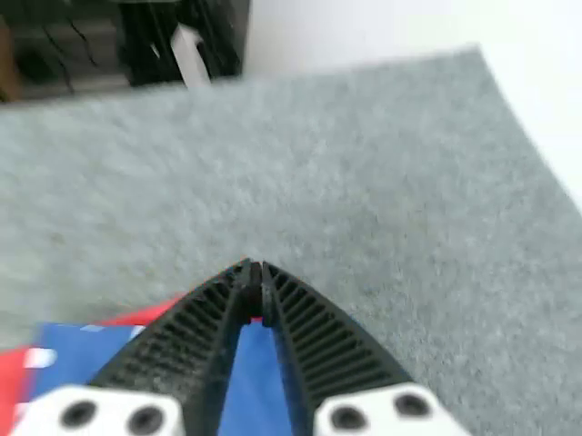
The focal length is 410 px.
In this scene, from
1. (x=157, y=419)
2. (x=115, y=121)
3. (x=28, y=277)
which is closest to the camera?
(x=157, y=419)

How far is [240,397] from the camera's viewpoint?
21.1 centimetres

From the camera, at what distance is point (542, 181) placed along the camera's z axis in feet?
1.039

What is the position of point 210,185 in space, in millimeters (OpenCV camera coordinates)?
(-53, -18, 292)

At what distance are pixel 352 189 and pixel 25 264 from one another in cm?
22.0

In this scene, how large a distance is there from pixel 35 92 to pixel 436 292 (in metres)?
1.209

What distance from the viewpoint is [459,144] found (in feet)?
1.068

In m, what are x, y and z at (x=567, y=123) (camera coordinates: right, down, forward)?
(0.229, -0.072, 0.336)

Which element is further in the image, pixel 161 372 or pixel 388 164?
pixel 388 164

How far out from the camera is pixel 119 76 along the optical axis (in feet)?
3.820

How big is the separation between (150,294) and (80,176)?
10.0 centimetres

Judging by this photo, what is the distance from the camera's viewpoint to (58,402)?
0.074 m

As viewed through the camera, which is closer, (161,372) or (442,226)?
(161,372)

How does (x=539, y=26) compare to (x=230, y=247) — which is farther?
(x=539, y=26)

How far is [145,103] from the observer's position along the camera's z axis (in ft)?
1.050

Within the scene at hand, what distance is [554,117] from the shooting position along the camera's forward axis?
0.340 metres

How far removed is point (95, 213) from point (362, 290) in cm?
18.3

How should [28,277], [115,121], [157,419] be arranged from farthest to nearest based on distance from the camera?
[115,121] → [28,277] → [157,419]

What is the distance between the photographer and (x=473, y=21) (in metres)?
0.378

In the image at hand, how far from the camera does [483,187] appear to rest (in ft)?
1.017

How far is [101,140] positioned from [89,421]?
0.265 m

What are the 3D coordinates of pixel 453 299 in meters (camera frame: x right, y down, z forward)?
(0.110, 0.057, 0.271)

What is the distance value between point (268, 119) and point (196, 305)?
23.4 centimetres
